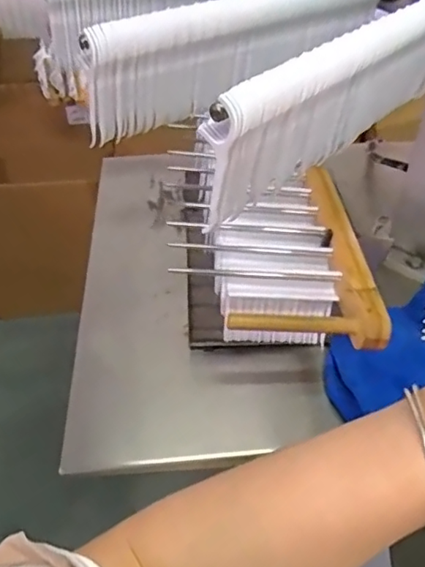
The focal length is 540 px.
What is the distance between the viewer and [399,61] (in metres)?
0.300

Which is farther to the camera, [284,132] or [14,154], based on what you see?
[14,154]

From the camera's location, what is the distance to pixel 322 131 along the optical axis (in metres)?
0.276

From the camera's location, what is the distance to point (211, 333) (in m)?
0.526

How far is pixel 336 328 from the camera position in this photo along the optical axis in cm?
38.9

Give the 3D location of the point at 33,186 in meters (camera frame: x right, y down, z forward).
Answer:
(-0.505, -0.272, 1.519)

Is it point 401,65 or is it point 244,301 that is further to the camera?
point 244,301

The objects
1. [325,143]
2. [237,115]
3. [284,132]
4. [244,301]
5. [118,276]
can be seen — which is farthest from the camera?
[118,276]

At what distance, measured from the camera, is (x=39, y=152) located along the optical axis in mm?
1422

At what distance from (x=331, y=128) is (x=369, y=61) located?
3.8cm

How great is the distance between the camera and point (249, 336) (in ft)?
1.476

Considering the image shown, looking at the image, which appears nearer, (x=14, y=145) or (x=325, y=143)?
(x=325, y=143)

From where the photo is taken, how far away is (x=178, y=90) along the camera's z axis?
0.320m

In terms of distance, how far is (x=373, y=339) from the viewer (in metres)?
0.377

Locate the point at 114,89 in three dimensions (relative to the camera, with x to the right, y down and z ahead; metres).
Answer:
(-0.055, -0.109, 0.299)

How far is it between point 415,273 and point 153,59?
1.303 ft

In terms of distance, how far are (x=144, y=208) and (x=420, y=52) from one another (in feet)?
1.470

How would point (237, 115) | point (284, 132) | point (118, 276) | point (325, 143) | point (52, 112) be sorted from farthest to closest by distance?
point (52, 112)
point (118, 276)
point (325, 143)
point (284, 132)
point (237, 115)

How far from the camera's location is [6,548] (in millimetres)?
277

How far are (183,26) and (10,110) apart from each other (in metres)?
1.144

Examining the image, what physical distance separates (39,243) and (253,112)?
1.610m

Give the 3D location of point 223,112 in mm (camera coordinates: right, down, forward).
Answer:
(4, -68, 211)

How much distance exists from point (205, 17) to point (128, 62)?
0.172 feet
